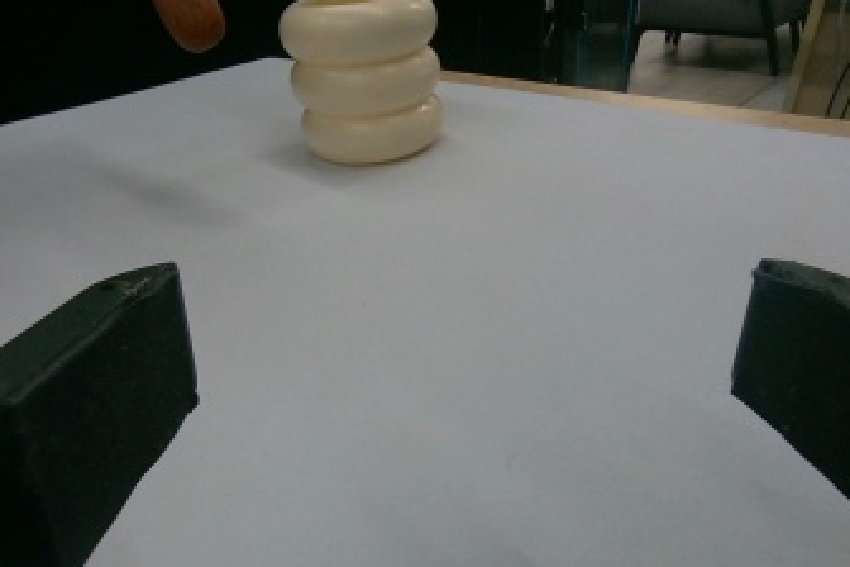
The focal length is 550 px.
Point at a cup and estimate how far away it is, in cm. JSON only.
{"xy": [363, 72], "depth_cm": 34.2}
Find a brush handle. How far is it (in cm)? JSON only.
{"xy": [188, 13], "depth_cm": 28.2}
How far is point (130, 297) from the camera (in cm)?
7.6
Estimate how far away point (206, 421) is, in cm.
19.1
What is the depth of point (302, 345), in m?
0.221
